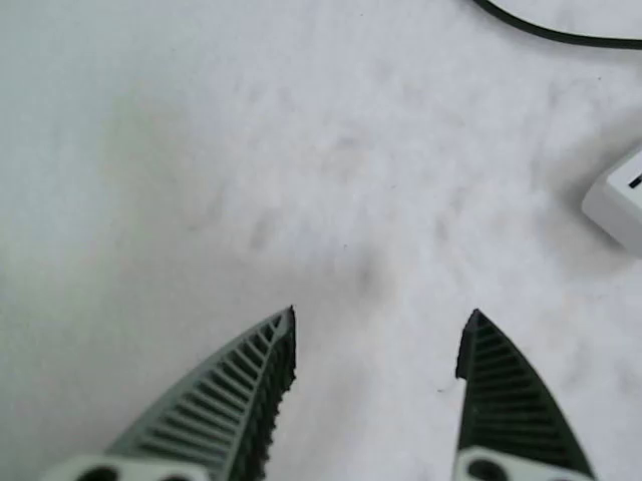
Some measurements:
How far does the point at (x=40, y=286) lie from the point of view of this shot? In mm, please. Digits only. 167
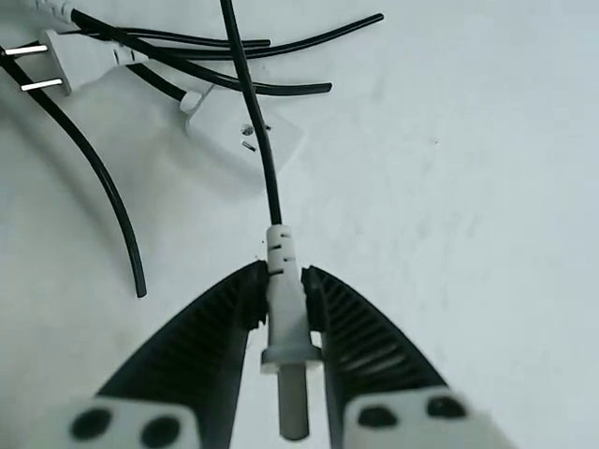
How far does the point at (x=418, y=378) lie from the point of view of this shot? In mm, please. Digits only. 85
